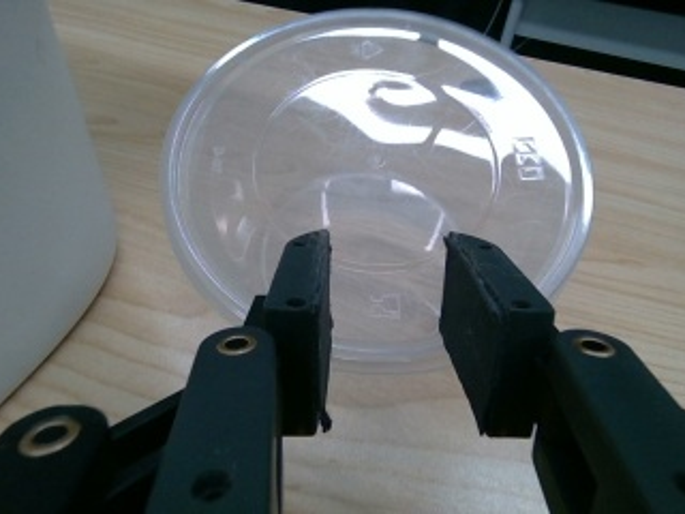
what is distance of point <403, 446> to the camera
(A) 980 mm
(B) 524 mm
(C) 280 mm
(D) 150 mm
(D) 150 mm
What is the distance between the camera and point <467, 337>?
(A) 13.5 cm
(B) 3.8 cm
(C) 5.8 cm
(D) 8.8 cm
(D) 8.8 cm
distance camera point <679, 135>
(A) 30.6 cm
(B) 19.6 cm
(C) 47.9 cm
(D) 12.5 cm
(A) 30.6 cm
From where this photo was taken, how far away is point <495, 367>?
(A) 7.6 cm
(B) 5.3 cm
(A) 7.6 cm
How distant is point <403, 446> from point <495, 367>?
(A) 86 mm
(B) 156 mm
(A) 86 mm
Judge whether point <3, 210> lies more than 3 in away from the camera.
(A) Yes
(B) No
(A) Yes
